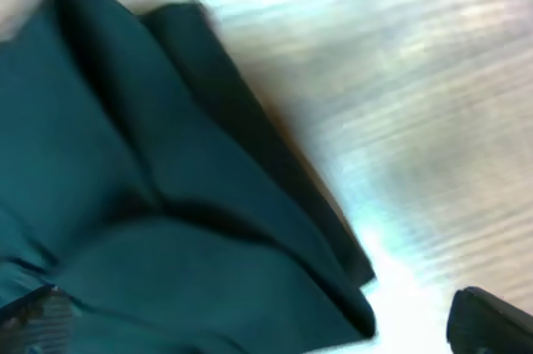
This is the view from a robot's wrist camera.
**Is the dark fabric at (63, 178) at a distance of less than 10 centimeters from the tips of the gripper fingers? Return a boolean.**
False

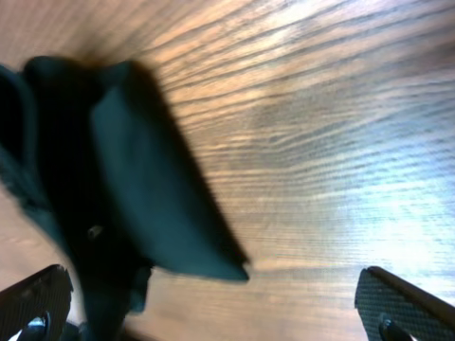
**Is the dark fabric at (99, 173) at a distance of less than 29 centimeters from the tips of the gripper fingers? Return a boolean.**
True

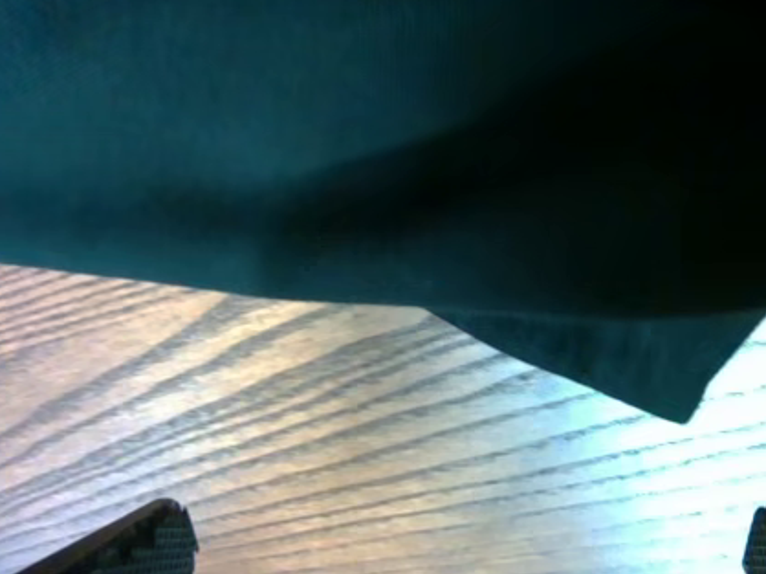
**Is the dark fabric at (151, 162) at a distance of less than 20 centimeters from the tips of the gripper fingers? Return a boolean.**
True

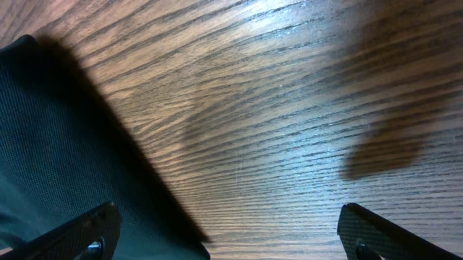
**Is the dark fabric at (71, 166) at a distance of less than 7 centimeters from the tips of the gripper fingers? Return a boolean.**
False

